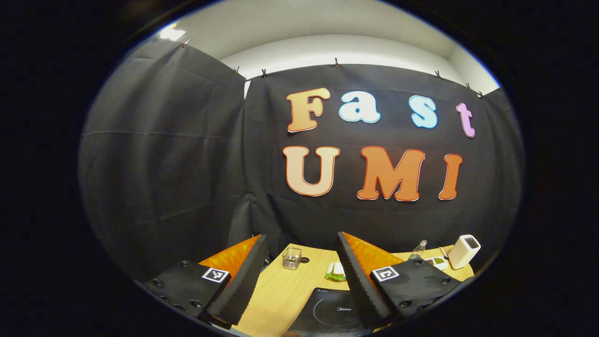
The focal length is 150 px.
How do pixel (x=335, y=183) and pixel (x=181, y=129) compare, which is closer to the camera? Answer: Pixel (x=181, y=129).
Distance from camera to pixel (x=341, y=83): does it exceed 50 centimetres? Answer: Yes.
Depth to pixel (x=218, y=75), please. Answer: Roughly 63.7 centimetres.
